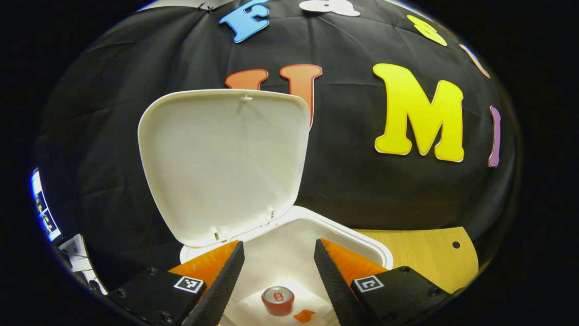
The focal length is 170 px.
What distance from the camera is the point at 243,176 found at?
0.173m

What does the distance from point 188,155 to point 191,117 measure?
37 millimetres

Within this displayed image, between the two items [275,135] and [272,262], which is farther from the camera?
[272,262]

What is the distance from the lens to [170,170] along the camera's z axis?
11.3 centimetres

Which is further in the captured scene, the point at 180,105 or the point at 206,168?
the point at 206,168

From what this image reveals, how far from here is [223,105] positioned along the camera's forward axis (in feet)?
0.423

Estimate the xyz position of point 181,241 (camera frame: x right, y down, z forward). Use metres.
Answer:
(-0.118, 0.095, 0.132)

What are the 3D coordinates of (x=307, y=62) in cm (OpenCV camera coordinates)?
(5.5, -33.1, 39.2)

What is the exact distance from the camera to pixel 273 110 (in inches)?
6.64

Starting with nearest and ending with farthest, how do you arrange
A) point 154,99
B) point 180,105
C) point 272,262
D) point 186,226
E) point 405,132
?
point 180,105 < point 186,226 < point 272,262 < point 405,132 < point 154,99

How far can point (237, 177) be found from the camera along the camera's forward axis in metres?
0.167

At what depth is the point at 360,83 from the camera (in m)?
0.368

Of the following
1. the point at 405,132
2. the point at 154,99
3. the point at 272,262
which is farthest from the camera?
the point at 154,99

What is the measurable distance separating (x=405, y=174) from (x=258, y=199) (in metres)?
0.425

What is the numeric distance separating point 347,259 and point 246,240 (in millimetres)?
135

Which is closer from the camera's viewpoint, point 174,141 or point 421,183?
point 174,141

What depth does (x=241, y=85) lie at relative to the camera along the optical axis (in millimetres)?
455

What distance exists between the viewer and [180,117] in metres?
0.105

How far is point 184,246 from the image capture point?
0.140 metres

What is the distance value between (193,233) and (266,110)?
171 mm

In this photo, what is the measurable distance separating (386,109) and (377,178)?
0.718ft

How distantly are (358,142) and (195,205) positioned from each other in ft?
1.329

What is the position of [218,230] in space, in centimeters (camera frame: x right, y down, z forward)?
(-8.5, 8.9, 16.7)
